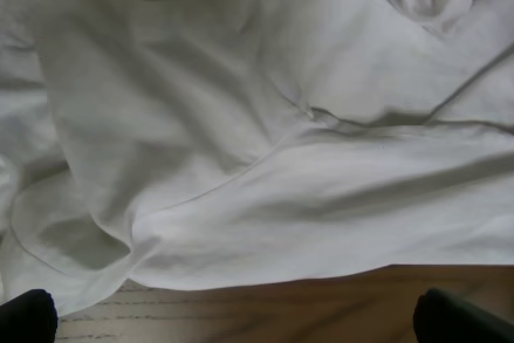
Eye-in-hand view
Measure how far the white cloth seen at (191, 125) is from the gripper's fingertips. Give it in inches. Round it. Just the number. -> 5
